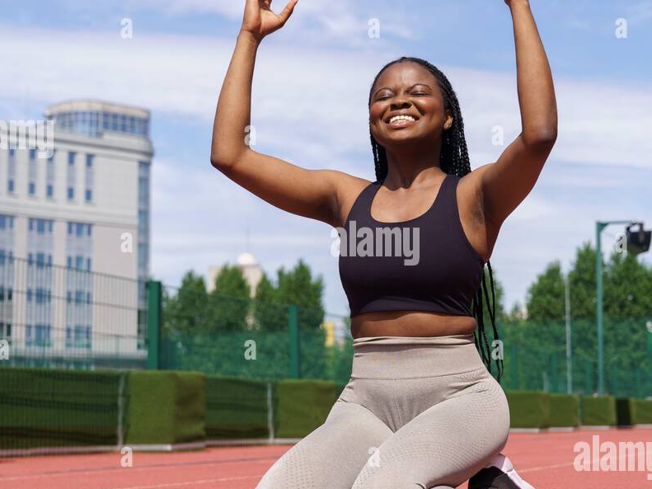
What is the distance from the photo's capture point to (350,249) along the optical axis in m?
4.75

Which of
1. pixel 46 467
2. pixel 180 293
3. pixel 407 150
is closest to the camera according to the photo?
pixel 407 150

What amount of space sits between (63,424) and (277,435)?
17.0ft

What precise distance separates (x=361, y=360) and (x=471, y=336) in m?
0.49

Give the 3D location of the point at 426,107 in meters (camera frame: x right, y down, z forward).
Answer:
(0.45, -0.61, 4.86)

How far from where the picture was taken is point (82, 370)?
14.2 meters

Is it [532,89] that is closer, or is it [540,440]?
[532,89]

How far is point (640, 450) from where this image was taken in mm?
15866

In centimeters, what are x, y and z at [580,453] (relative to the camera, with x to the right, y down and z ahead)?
(346, 284, 1457)

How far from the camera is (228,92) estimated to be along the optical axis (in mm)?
4875

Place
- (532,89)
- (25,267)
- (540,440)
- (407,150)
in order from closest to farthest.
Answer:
(532,89) → (407,150) → (25,267) → (540,440)

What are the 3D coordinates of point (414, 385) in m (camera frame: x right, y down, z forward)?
(0.37, 0.59, 4.56)

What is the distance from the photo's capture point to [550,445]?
17.9m

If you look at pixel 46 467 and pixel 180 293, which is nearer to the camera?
pixel 46 467

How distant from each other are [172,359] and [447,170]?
11.7 metres

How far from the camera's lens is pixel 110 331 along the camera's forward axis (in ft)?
49.0

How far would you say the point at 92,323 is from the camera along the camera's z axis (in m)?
14.6

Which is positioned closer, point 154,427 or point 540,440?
point 154,427

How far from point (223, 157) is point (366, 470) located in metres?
1.53

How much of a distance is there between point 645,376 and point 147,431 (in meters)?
36.6

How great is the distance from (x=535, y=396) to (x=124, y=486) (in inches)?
820

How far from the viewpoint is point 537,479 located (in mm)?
8984

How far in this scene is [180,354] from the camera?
1687 centimetres
